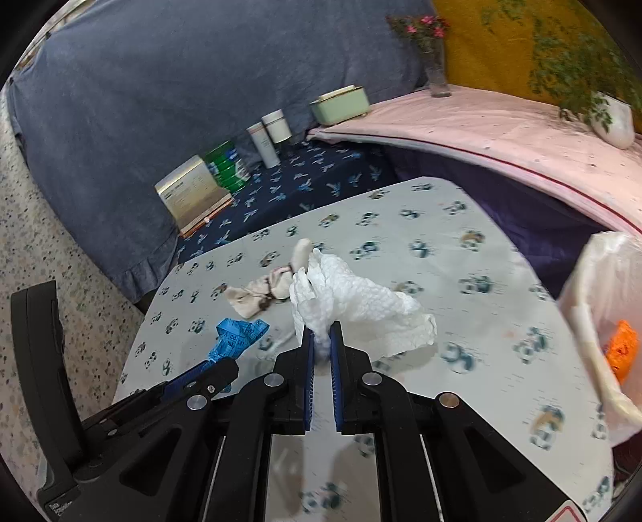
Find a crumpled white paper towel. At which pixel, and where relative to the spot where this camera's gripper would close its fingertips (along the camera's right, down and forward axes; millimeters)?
(353,301), offset (16, -18, 13)

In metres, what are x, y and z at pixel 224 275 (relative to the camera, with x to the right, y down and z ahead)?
(-0.176, 0.009, 0.421)

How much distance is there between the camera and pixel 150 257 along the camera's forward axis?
794mm

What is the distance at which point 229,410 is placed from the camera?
0.068 metres

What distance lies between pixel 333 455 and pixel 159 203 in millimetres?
950

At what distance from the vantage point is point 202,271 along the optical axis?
470mm

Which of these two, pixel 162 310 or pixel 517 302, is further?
pixel 162 310

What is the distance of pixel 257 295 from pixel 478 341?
0.258 m

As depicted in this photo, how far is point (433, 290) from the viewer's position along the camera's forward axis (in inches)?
9.49

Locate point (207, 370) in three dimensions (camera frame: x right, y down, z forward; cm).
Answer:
(-7.7, 6.7, 14.4)

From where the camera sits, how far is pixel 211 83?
2.082 feet

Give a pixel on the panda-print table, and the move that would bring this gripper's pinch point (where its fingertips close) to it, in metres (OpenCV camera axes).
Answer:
(461, 289), offset (0.141, -0.016, 0.098)

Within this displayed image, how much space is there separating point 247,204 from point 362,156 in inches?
14.97

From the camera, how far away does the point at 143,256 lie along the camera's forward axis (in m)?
0.770

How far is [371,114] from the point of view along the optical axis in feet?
2.566

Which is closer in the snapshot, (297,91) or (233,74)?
(233,74)

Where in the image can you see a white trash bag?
(598, 281)

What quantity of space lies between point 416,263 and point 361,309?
161 mm

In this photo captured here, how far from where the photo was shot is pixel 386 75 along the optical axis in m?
0.844

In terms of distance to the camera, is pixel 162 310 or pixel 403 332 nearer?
pixel 403 332
